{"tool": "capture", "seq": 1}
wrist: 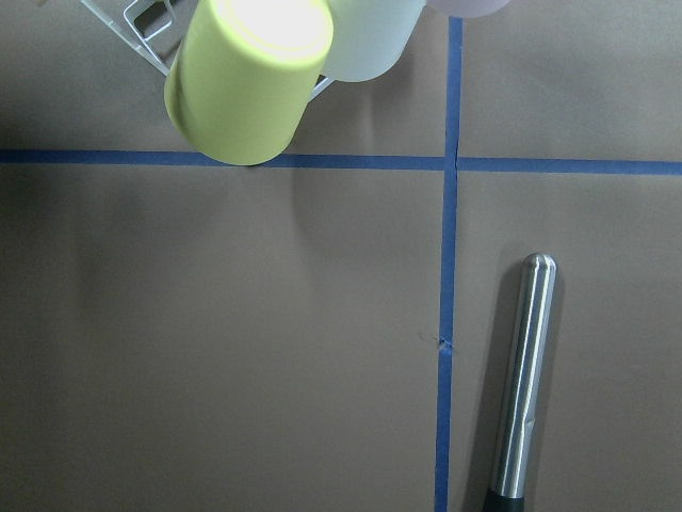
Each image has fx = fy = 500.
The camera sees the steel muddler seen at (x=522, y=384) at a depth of 0.35 m.
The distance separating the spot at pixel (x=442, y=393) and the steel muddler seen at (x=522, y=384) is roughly 0.06 m.
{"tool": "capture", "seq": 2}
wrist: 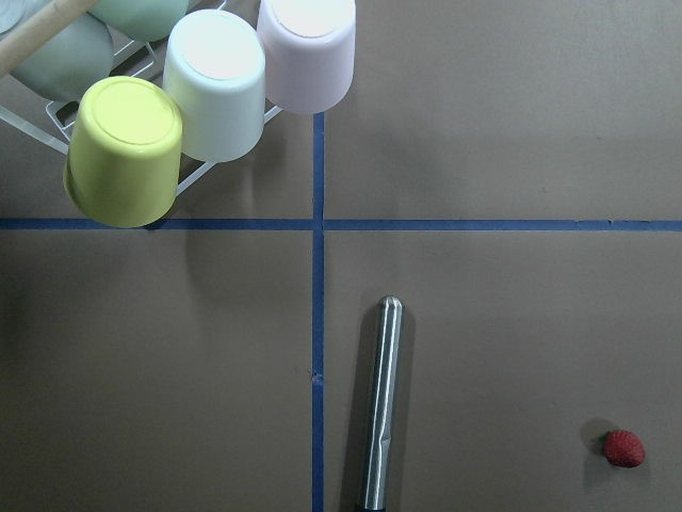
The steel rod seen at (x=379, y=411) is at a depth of 0.41 m.
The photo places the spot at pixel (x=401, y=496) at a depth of 0.42 m.
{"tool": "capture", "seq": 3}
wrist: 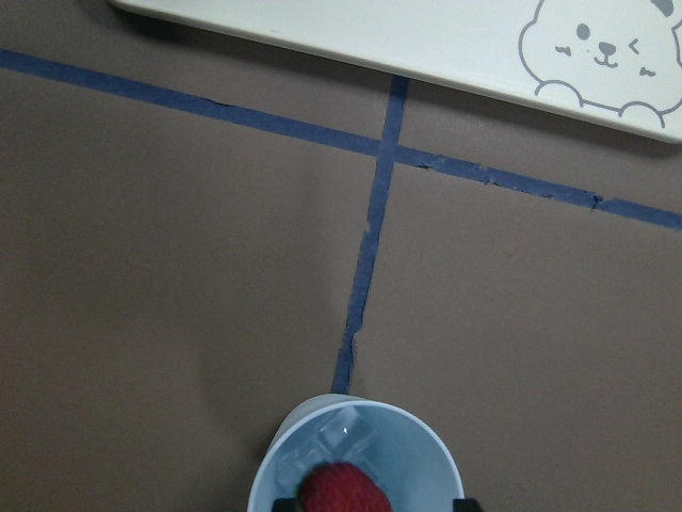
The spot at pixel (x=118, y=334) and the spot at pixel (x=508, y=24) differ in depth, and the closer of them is the spot at pixel (x=118, y=334).
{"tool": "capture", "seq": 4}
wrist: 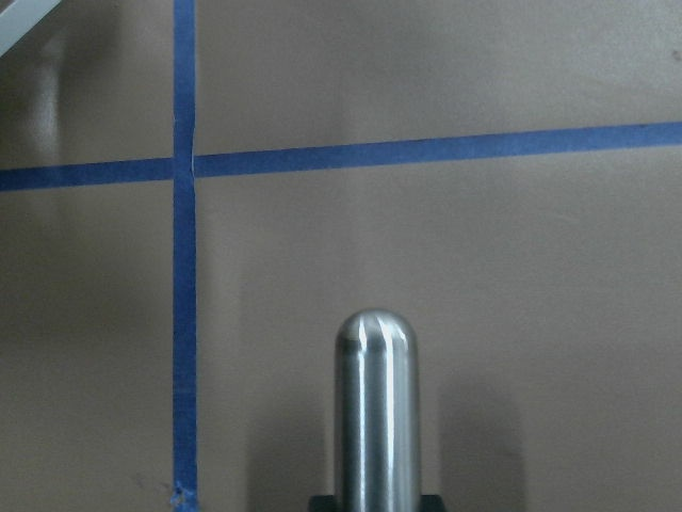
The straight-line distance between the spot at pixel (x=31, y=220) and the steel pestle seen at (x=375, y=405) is 0.17 m.
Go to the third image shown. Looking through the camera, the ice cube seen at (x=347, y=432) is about 0.25 m away.
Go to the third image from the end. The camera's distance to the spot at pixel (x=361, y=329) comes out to 0.43 m.
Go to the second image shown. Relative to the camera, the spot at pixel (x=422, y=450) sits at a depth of 0.43 m.
